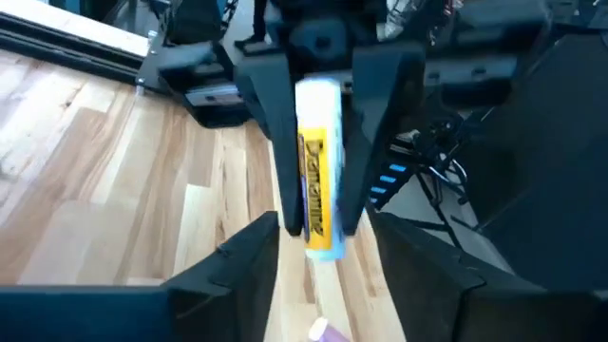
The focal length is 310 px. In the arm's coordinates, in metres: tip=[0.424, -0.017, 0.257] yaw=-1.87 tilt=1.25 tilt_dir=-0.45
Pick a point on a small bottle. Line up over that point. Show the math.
Small bottle: at (316, 180)
Going straight down, the gripper lands: below the image
Gap right in the image ≈ -0.005 m
Gap up in the image ≈ 0.025 m
Image right, in the arm's axes = (cos(yaw), sin(yaw)) = (cos(-1.87), sin(-1.87)) = (-0.295, -0.956)
Image up, in the arm's axes = (-sin(yaw), cos(yaw)) = (0.956, -0.295)
Move = gap right × image right + gap up × image up = -0.005 × (-0.295, -0.956) + 0.025 × (0.956, -0.295) = (0.025, -0.003) m
Target = tip + move = (0.424, -0.017) + (0.025, -0.003) = (0.449, -0.020) m
Distance to move = √(0.025² + (-0.003)²) = 0.025 m
Already lined up (within 0.02 m)? 0.025 ≥ 0.02, so no
